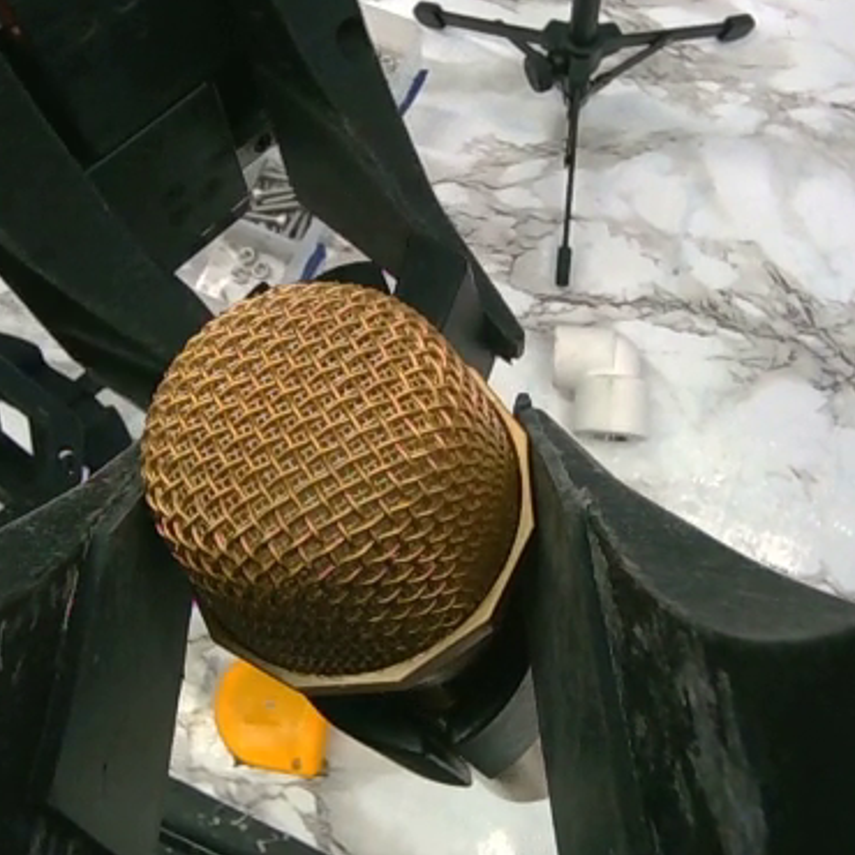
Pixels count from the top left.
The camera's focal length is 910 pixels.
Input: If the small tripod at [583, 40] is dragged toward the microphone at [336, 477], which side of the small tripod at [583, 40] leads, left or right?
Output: left
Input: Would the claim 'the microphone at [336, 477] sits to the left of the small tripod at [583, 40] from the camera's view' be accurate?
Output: yes
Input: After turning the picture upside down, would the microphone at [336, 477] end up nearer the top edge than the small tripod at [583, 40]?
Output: yes
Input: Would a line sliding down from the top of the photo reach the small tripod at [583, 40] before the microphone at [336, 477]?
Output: yes
